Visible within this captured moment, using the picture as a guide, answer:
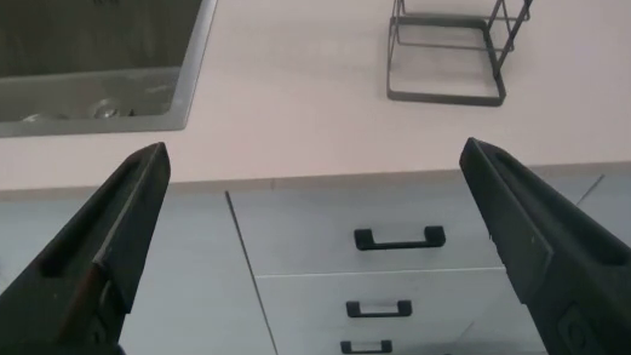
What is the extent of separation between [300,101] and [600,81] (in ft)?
1.11

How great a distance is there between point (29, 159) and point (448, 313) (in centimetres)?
66.9

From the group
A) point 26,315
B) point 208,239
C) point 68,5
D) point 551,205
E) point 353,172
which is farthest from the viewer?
point 68,5

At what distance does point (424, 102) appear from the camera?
43.0 cm

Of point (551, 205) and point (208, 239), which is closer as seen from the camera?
point (551, 205)

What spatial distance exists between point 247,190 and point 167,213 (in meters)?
0.11

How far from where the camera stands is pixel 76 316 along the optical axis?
0.224 feet

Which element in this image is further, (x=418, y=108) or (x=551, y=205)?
(x=418, y=108)

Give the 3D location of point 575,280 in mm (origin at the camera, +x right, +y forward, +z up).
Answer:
(51, 81, -20)

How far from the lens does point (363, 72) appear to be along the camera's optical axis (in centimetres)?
46.2

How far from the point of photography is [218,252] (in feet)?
1.59

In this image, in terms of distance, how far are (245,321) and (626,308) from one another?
2.268ft

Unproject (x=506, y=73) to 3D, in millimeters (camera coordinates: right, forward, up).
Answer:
(220, 468, 121)

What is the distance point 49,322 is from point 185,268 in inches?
18.91

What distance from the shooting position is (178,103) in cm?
42.0

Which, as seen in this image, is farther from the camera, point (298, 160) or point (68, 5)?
point (68, 5)

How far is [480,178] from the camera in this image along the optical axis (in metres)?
0.12

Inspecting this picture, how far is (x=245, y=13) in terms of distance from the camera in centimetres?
55.1

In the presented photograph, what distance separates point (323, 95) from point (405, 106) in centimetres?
8.7

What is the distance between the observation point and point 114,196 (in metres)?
0.10

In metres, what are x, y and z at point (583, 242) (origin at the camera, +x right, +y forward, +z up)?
(0.058, 0.089, -0.014)

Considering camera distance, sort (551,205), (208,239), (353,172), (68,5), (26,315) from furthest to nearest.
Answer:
(68,5), (208,239), (353,172), (551,205), (26,315)

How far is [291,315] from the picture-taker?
2.244 ft
